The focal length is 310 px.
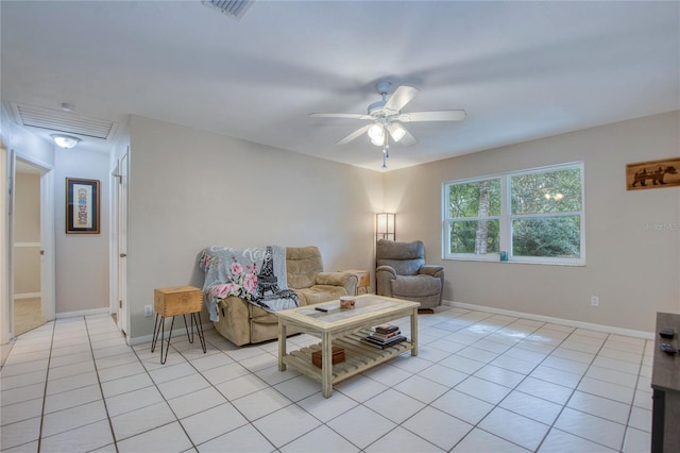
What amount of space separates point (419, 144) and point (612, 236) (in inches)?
97.0

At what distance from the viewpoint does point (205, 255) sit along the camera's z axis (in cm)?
358

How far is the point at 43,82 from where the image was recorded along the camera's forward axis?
255 centimetres

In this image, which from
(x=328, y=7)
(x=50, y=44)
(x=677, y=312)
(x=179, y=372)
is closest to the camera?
(x=328, y=7)

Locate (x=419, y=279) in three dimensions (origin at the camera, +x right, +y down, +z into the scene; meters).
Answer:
(1.14, 0.75, 4.50)

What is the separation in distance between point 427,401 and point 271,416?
1.03 m

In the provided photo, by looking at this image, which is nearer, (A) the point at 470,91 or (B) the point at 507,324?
(A) the point at 470,91

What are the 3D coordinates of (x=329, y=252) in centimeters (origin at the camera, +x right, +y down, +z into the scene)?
(-16, 42, 509)

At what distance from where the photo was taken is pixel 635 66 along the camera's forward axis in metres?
2.35

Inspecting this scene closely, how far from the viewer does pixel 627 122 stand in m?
3.46

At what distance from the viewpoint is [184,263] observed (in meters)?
3.54

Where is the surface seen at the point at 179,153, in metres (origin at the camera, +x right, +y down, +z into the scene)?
(-1.81, -0.82, 3.53)

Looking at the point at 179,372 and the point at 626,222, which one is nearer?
the point at 179,372

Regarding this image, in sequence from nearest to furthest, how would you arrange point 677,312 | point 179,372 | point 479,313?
point 179,372
point 677,312
point 479,313

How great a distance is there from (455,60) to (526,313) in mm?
3466

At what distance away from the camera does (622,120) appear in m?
3.47

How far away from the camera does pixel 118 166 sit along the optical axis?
3871 mm

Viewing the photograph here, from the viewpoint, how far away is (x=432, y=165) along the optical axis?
5.24 metres

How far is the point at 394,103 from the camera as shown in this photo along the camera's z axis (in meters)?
2.38

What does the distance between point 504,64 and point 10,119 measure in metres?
4.71

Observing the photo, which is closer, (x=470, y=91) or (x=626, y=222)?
(x=470, y=91)

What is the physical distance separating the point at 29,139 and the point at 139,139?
161 centimetres

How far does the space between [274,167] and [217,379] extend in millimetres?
2808
